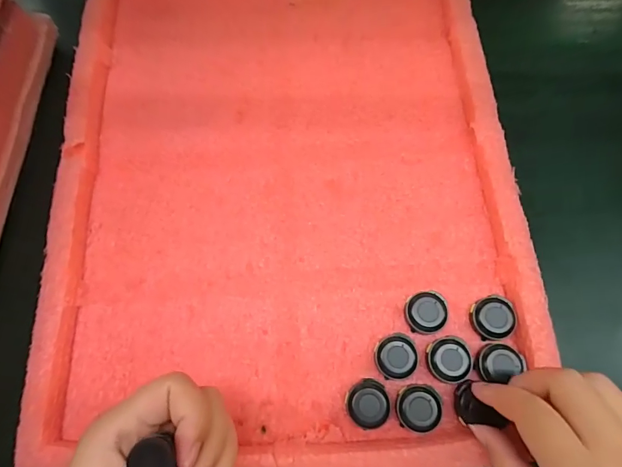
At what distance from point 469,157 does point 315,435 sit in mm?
245

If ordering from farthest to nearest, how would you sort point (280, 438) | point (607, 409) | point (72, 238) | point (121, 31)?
point (121, 31)
point (72, 238)
point (280, 438)
point (607, 409)

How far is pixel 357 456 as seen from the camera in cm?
24.0

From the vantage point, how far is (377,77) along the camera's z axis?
345 millimetres

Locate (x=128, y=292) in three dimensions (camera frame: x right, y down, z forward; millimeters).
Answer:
(-142, 46, 297)

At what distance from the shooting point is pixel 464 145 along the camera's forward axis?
0.321m

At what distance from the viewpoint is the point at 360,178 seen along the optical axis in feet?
1.041

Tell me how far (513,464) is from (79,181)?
14.18 inches

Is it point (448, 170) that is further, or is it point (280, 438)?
point (448, 170)

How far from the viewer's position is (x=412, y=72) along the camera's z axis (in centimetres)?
34.5

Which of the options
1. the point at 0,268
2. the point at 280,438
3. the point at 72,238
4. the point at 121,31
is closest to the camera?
the point at 280,438

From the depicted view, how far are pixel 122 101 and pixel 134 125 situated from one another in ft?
0.093

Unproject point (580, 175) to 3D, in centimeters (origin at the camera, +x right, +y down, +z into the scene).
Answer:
(23.8, -5.1, 33.6)

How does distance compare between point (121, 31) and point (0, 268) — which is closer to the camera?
point (0, 268)

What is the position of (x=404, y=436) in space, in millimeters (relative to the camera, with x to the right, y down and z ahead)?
(64, 137, 258)

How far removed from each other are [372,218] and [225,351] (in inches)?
5.97

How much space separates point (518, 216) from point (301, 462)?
0.229 metres

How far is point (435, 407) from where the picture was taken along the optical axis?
0.829ft

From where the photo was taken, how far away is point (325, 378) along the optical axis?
27.2cm

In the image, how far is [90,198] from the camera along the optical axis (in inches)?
12.52

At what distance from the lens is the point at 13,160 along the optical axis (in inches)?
13.33

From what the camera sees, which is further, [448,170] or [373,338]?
[448,170]

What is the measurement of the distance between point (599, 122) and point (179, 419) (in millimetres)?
405
